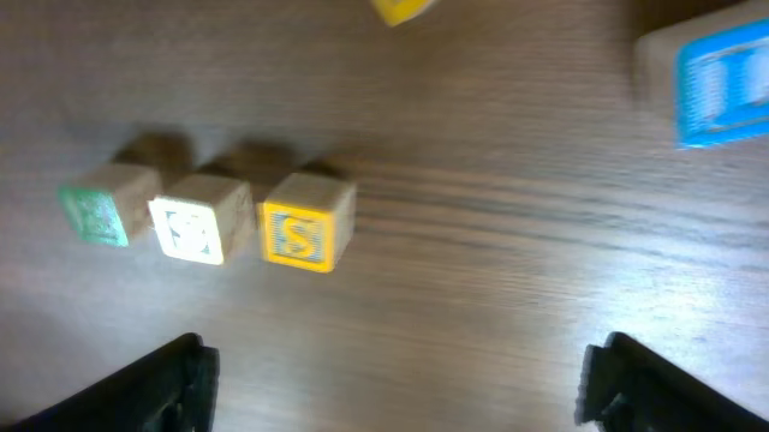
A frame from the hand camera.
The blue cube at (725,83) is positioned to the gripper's right.
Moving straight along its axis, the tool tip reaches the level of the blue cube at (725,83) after 37 mm.
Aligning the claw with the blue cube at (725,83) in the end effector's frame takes 91 mm to the right and 60 mm up.
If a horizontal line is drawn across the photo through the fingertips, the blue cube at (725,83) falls above it.
